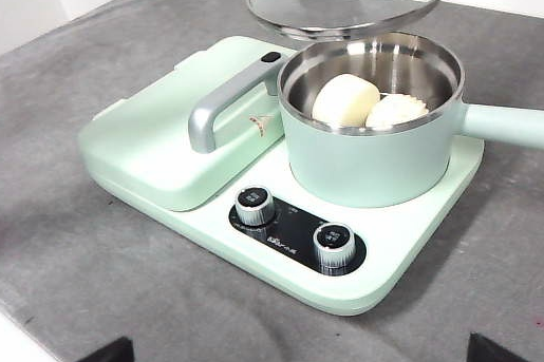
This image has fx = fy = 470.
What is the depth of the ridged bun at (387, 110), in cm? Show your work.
True span ≈ 4.7 cm
Opposite edges: (368, 116), (421, 101)
Span in pixels = √((421 − 368)² + (116 − 101)²) = 55 px
Depth = focal length × true span / span in pixels = 470 × 4.7 / 55 = 40.2 cm
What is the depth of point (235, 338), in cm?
40.7
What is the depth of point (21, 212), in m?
0.542
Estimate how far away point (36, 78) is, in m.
0.757
